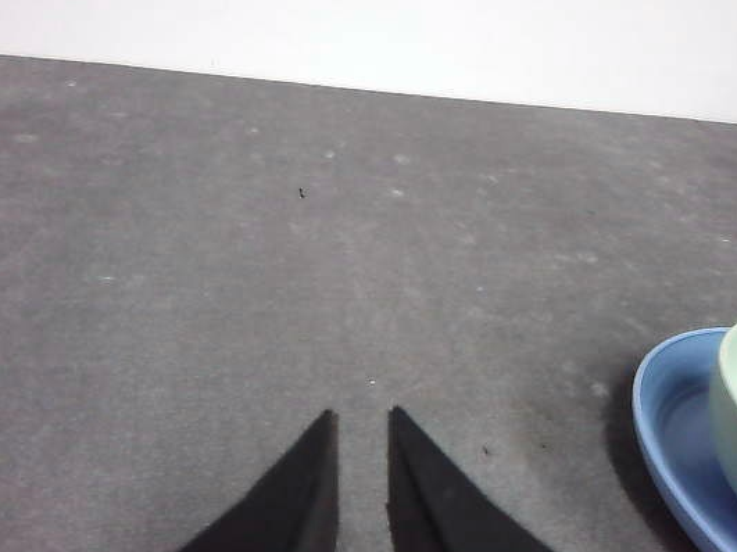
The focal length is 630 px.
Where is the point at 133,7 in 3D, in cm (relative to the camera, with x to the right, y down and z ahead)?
(-23.7, -27.1, 63.8)

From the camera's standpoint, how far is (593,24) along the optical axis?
709mm

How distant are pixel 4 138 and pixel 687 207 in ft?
1.844

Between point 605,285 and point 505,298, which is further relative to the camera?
point 605,285

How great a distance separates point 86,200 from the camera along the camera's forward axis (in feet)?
1.381

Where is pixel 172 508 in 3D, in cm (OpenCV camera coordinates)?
(-7.3, 8.7, 23.6)

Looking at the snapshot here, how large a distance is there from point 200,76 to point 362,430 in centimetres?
51.2

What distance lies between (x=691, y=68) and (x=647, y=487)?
2.103 feet

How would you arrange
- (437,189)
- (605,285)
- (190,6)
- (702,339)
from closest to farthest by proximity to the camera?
(702,339) → (605,285) → (437,189) → (190,6)

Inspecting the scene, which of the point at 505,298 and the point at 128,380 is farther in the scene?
the point at 505,298

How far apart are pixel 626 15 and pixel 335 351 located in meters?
0.590

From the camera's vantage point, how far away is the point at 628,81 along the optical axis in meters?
0.754

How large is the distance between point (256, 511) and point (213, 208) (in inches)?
14.62

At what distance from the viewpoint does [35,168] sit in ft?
1.469

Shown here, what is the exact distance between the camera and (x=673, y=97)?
77.4 centimetres

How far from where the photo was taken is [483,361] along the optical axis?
13.21 inches

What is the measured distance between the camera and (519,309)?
38.2cm

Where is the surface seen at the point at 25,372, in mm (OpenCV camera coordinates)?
(-154, 43, 283)

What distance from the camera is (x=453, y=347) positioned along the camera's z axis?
0.342 meters

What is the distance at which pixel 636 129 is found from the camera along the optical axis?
2.383 ft

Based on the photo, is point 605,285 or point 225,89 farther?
point 225,89

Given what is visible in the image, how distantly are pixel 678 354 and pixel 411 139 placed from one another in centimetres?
34.7

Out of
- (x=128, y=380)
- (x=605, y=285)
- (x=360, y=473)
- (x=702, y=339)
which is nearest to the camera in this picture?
(x=360, y=473)
